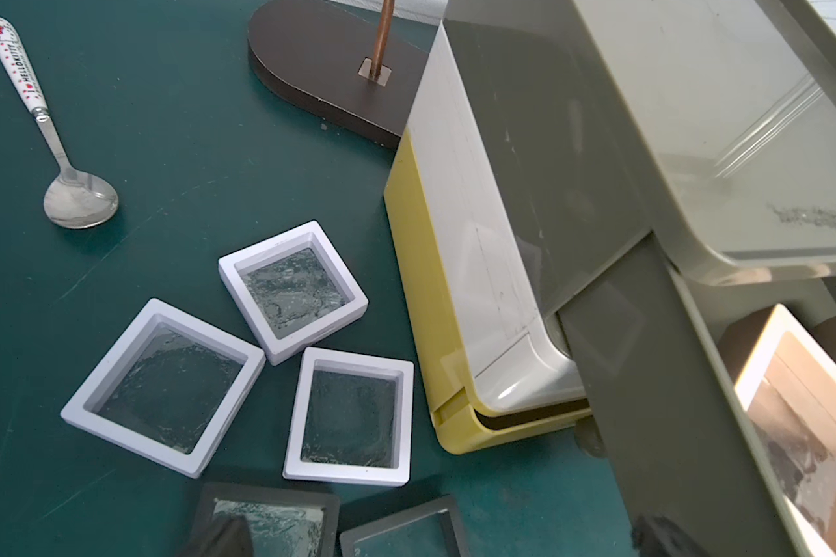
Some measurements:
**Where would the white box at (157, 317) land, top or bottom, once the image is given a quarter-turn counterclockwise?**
bottom

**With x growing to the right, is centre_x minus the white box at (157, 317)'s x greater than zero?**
yes

